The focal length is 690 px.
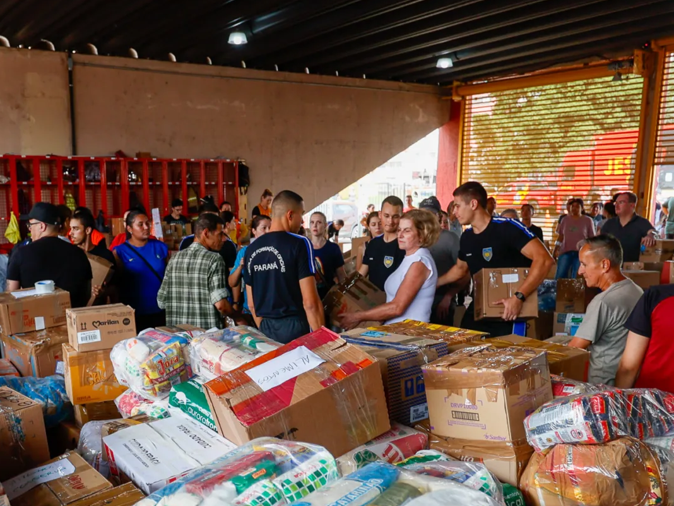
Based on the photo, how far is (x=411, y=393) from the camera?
8.41 ft

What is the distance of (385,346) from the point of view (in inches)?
105

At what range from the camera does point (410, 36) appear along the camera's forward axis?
10.1m

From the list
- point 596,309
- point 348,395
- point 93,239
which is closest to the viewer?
point 348,395

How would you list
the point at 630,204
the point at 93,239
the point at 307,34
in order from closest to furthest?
1. the point at 93,239
2. the point at 630,204
3. the point at 307,34

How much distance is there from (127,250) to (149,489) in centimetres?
327

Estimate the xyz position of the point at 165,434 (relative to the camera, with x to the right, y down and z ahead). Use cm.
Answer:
(-61, 64, 230)

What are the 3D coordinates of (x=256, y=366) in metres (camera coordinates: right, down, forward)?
(-0.26, 0.36, 2.12)

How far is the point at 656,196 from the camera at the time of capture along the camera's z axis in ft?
36.4

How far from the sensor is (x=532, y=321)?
228 inches

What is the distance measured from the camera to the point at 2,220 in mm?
8756

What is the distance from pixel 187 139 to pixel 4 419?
896 centimetres

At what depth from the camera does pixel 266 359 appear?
2146mm

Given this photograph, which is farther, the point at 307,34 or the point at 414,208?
the point at 307,34

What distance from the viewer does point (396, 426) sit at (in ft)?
8.07

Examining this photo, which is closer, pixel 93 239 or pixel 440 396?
pixel 440 396

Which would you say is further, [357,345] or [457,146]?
[457,146]

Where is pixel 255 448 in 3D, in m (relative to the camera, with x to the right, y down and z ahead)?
(-0.21, 0.50, 1.68)

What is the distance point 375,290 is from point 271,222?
127 centimetres

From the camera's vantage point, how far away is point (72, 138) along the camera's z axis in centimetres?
971

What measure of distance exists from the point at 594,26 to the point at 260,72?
4.90 m

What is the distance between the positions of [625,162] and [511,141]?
2.31 m

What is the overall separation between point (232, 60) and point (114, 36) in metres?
2.42
